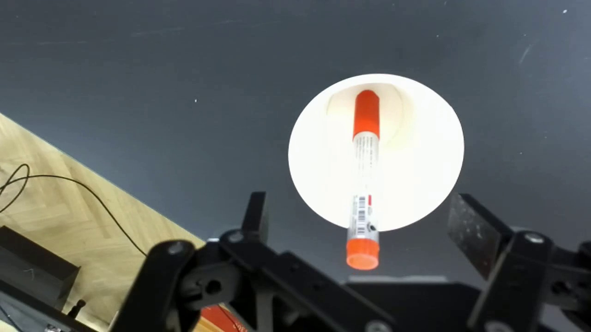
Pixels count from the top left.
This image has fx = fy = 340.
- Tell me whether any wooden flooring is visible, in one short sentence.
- Yes, some wooden flooring is visible.
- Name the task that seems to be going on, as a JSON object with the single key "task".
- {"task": "picking up or placing a marker with a gripper"}
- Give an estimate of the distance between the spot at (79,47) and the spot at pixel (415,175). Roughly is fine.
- Around 12 inches.
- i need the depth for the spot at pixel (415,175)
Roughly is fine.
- Around 8 inches.
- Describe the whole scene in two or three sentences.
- A red-and-white marker lies across a round white object on a dark surface, with its lower end extending past the edge. Black gripper fingers reach in from the bottom of the view. At the lower left, a light wooden floor with a black cable and a dark object can be seen.
